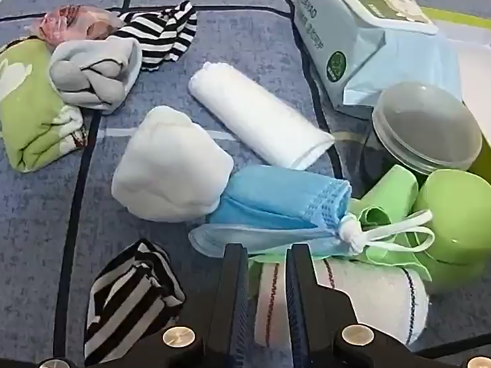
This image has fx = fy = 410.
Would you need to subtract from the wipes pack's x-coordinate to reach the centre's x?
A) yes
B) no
A) yes
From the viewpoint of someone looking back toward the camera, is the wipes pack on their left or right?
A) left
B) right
A) left
